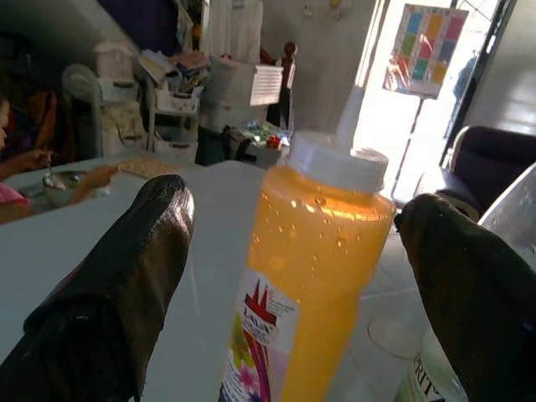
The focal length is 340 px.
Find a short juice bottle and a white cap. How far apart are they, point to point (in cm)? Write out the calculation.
Short juice bottle: at (322, 221), depth ~ 11.5 cm
White cap: at (354, 169), depth ~ 11.5 cm
Gap in the image plane ~ 2.1 cm
Depth gap = 11.5 - 11.5 = 0.0 cm
Total distance = sqrt(gap in the image plane**2 + depth gap**2) = sqrt(2.1**2 + 0.0**2) = 2.1 cm
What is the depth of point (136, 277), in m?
0.062
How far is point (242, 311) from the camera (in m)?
0.147
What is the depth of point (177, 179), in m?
0.101
